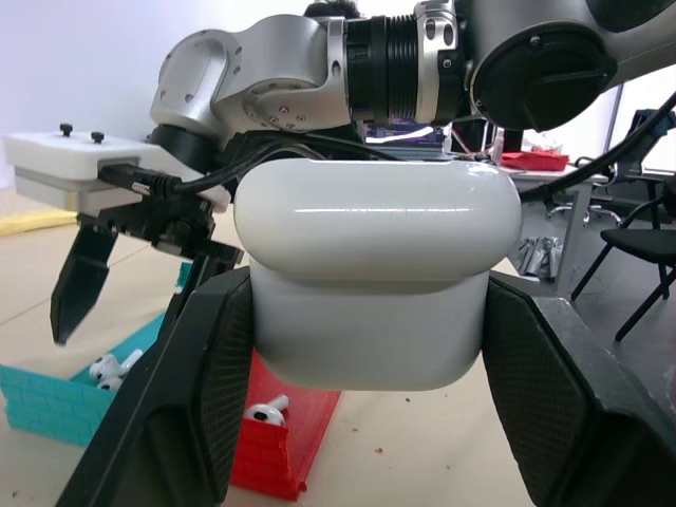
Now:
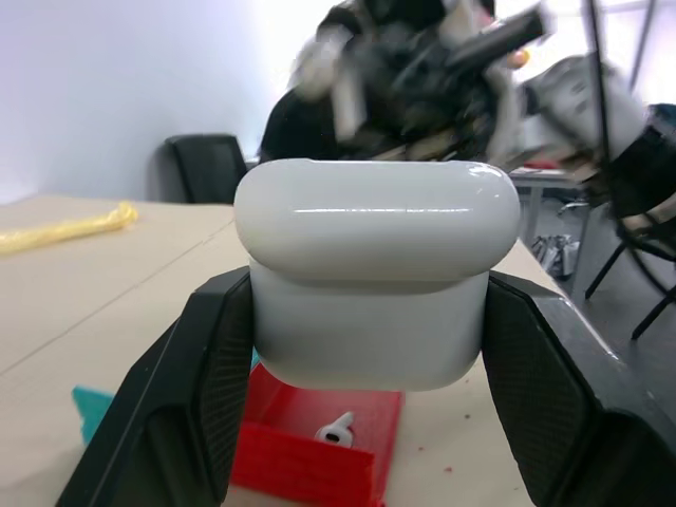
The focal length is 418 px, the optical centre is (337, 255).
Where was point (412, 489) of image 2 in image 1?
[338, 468]
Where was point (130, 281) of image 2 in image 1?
hidden
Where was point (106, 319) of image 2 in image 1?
hidden
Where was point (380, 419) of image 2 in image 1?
[318, 402]
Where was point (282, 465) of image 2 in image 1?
hidden
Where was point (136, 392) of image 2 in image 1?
on the gripper
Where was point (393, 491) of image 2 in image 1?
[318, 470]
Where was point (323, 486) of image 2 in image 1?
[240, 462]
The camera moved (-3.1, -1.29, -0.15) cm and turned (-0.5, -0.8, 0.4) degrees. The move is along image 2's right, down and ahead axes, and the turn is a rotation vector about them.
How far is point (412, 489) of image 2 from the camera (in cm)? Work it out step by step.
In image 1: (338, 468)
Lens distortion: small
With the camera's turn undone = (338, 468) rotated by (0.5, 0.8, -0.4) degrees = (345, 463)
Disparity in x = 345 - 412 = -67 px
Pixels from centre = 345 - 337 = 8 px
Depth = (focal length · move right - pixels from centre · move ahead) / disparity = (418 · (-3.1) - 8 · (-0.15)) / (-67) = (-1295.8 - (-1.2)) / (-67) = -1294.6 / (-67) = 19.3 cm
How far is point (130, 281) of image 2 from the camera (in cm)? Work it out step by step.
In image 1: hidden, so can't triangulate
Depth by eye ≈ 42.1 cm
